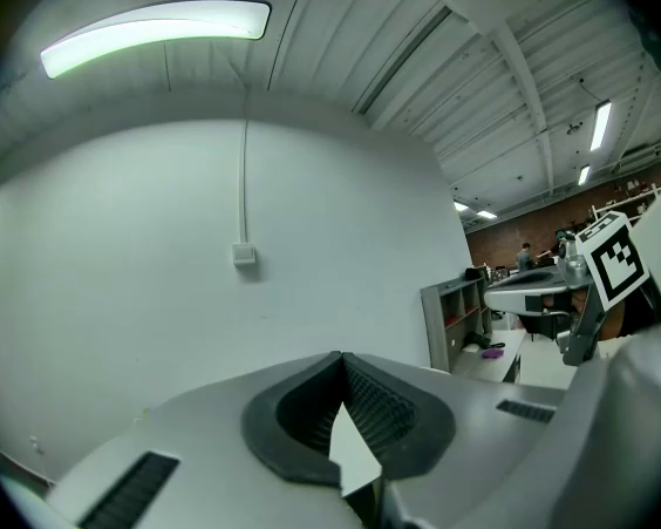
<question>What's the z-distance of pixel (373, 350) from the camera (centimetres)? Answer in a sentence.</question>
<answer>The camera's distance to pixel (373, 350) comes out to 84.7 cm.</answer>
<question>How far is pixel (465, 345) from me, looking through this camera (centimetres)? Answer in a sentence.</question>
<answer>Seen from the camera, pixel (465, 345) lies at a depth of 118.9 cm.</answer>
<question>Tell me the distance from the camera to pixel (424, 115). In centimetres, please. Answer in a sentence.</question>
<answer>By my estimate, pixel (424, 115) is 128.5 cm from the camera.</answer>
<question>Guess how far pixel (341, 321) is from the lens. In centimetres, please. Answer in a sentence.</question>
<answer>The camera's distance to pixel (341, 321) comes out to 81.2 cm.</answer>
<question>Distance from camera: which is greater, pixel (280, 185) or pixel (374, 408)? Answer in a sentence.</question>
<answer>Between pixel (280, 185) and pixel (374, 408), the greater distance from the camera belongs to pixel (280, 185).</answer>
